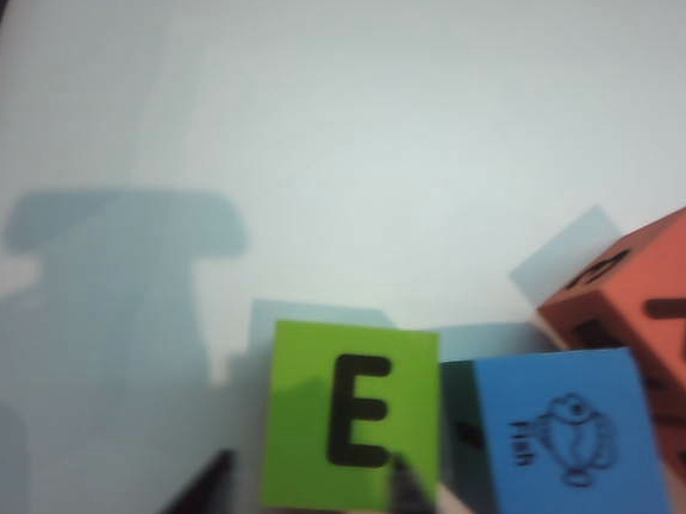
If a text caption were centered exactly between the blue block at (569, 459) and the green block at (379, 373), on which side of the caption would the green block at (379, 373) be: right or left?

left

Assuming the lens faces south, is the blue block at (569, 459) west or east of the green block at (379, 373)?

west

